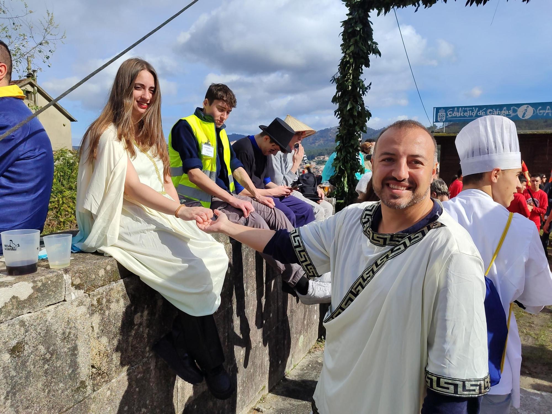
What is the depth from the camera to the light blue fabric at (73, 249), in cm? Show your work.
Edge pixels: (38, 258), (81, 249)
True size across the line of sight ≈ 21.9 cm
Size in pixels = √((81 - 38)² + (258 - 249)²) = 44 px
Focal length ≈ 420 px
Distance from the camera = focal length × true size / size in pixels = 420 × 21.9 / 44 = 209.0 cm
